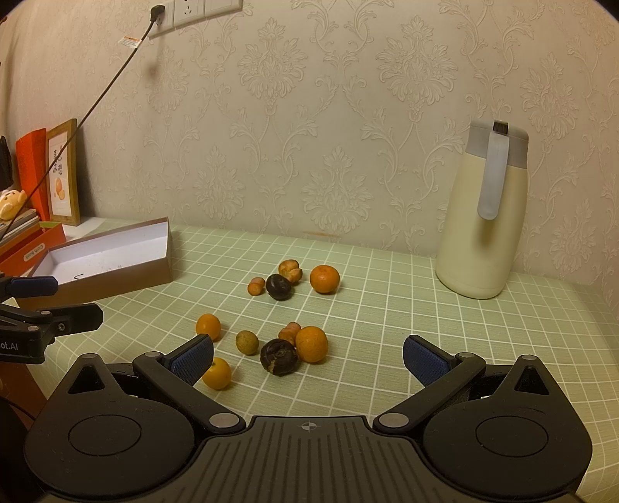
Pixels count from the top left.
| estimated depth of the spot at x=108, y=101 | 57.0cm. |
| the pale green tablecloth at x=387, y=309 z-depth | 39.9cm. |
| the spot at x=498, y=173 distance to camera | 28.4cm. |
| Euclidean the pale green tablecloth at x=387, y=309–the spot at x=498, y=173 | 24.1cm. |
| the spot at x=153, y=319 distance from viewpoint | 37.5cm. |
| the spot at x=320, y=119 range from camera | 48.5cm. |
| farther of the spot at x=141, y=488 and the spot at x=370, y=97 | The spot at x=370, y=97. |
